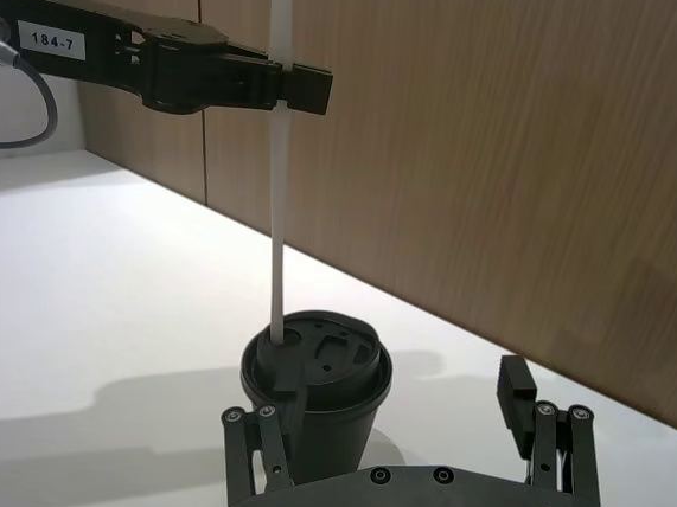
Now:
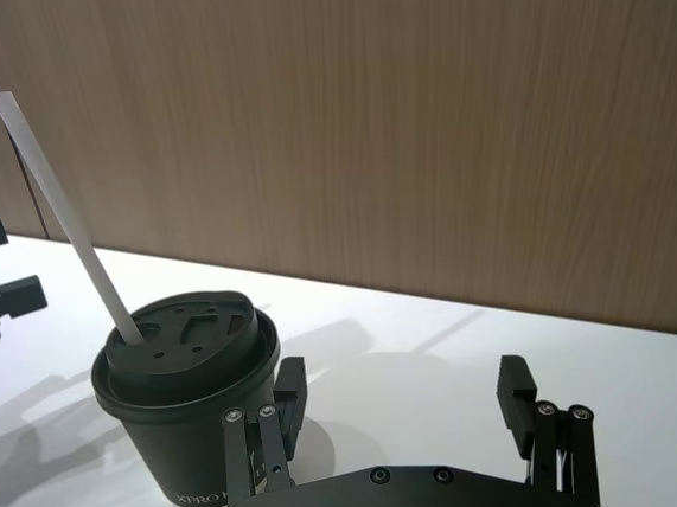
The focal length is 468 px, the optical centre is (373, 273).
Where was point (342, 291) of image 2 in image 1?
[445, 327]
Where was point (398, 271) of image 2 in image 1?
[504, 325]
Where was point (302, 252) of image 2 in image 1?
[419, 280]
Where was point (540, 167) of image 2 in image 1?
out of view
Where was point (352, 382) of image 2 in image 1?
[436, 419]
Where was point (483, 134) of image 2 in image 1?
[628, 224]
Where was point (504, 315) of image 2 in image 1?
[598, 399]
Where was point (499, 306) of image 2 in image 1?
[595, 388]
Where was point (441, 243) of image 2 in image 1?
[554, 312]
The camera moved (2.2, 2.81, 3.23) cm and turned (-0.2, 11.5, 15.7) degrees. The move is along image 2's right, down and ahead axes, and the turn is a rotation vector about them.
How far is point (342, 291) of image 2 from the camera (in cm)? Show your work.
Same point in image 1: (445, 327)
Lens distortion: small
Corrected for the turn = (445, 327) rotated by (0.2, -11.5, -15.7) degrees = (363, 316)
Shift in y = 316 - 291 = 25 px
Pixels from centre = 316 - 273 = 43 px
Depth = (focal length * move down - pixels from centre * move ahead) / shift = (468 * 2.81 - 43 * 3.23) / 25 = (1315.08 - 138.89) / 25 = 1176.19 / 25 = 47.0 cm
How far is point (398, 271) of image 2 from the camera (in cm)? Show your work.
Same point in image 1: (504, 325)
Lens distortion: small
Corrected for the turn = (504, 325) rotated by (0.2, -11.5, -15.7) degrees = (416, 298)
Shift in y = 298 - 271 = 27 px
Pixels from centre = 298 - 273 = 25 px
Depth = (focal length * move down - pixels from centre * move ahead) / shift = (468 * 2.81 - 25 * 3.23) / 27 = (1315.08 - 80.75) / 27 = 1234.33 / 27 = 45.7 cm
